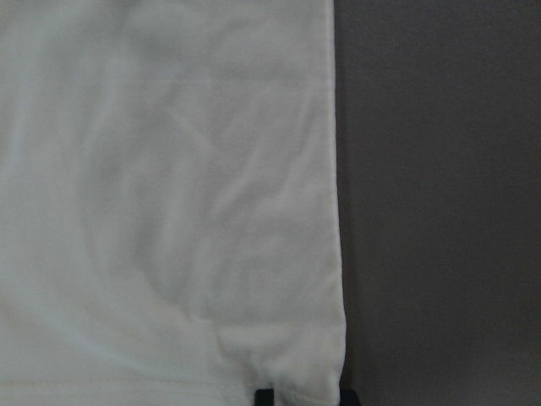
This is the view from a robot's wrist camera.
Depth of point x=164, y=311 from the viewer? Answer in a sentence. It's roughly 15.4 cm from the lens.
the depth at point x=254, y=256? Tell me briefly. About 14.8 cm from the camera.
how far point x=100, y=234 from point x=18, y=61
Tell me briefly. ~7.3 cm
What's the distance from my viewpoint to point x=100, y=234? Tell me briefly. Approximately 15.4 cm.
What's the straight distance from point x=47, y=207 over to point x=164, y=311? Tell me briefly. approx 6.2 cm
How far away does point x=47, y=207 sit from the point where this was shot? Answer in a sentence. The camera is 15.5 cm from point x=47, y=207.
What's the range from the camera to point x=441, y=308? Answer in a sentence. I'd estimate 14.4 cm.
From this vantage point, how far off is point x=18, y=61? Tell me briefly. Close to 14.8 cm.
